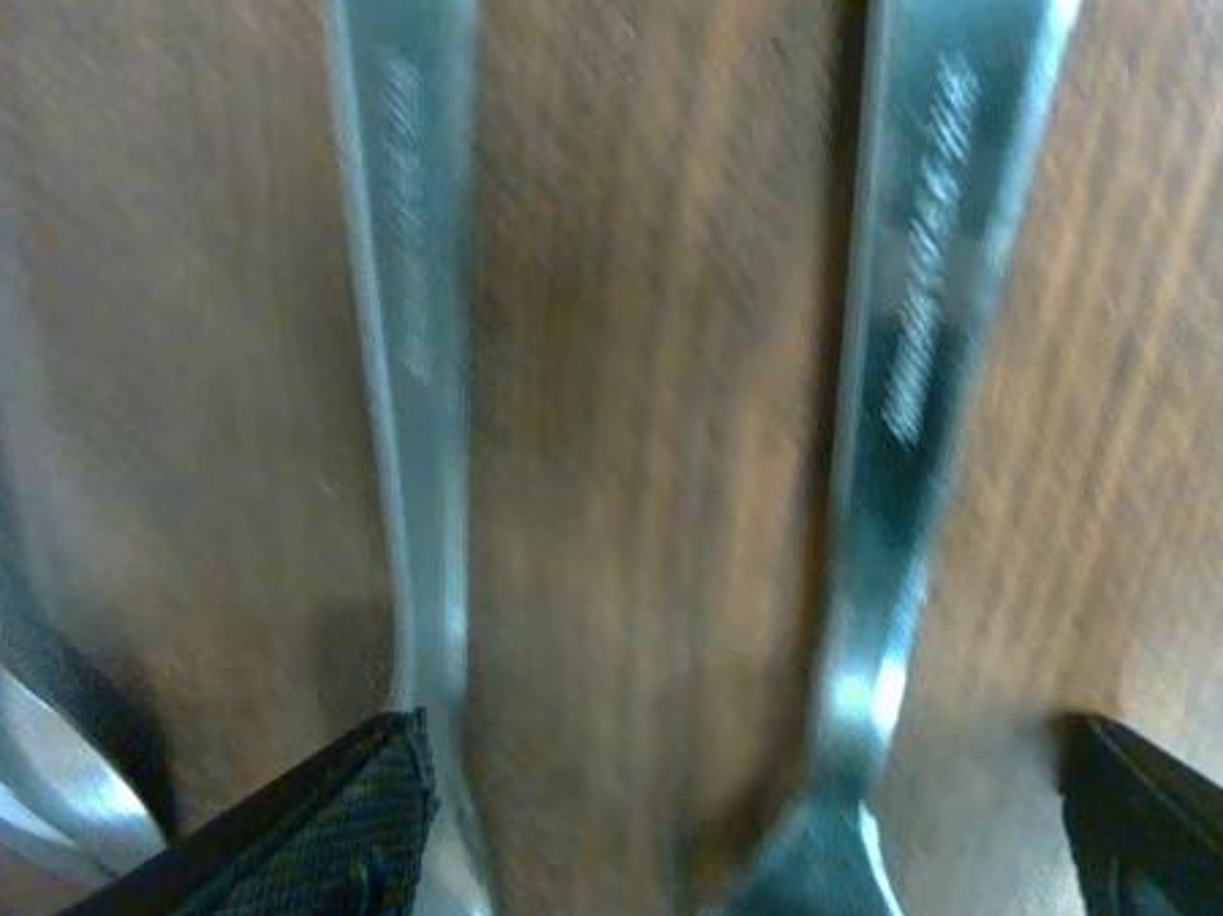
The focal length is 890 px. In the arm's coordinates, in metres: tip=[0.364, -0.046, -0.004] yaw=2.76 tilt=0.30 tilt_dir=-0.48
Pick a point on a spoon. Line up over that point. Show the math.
Spoon: at (25, 737)
Where the gripper would land: (764, 712)
Gap right in the image ≈ -0.118 m
Gap up in the image ≈ -0.027 m
Image right, in the arm's axes = (cos(yaw), sin(yaw)) = (cos(2.76), sin(2.76)) = (-0.928, 0.372)
Image up, in the arm's axes = (-sin(yaw), cos(yaw)) = (-0.372, -0.928)
Move = gap right × image right + gap up × image up = -0.118 × (-0.928, 0.372) + (-0.027) × (-0.372, -0.928) = (0.120, -0.019) m
Goal = tip + move = (0.364, -0.046) + (0.120, -0.019) = (0.484, -0.065) m
Length of the move = √(0.120² + (-0.019)²) = 0.121 m
Lined up before the move (within 0.02 m)? 0.121 ≥ 0.02, so no
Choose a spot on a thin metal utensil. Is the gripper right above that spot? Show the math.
Thin metal utensil: at (974, 6)
Where the gripper would land: (764, 712)
Gap right in the image ≈ 0.016 m
Gap up in the image ≈ 0.073 m
Image right, in the arm's axes = (cos(yaw), sin(yaw)) = (cos(2.76), sin(2.76)) = (-0.928, 0.372)
Image up, in the arm's axes = (-sin(yaw), cos(yaw)) = (-0.372, -0.928)
Move = gap right × image right + gap up × image up = 0.016 × (-0.928, 0.372) + 0.073 × (-0.372, -0.928) = (-0.042, -0.062) m
Goal = tip + move = (0.364, -0.046) + (-0.042, -0.062) = (0.322, -0.108) m
Length of the move = √((-0.042)² + (-0.062)²) = 0.075 m
Lined up (within 0.02 m)? 0.075 ≥ 0.02, so no
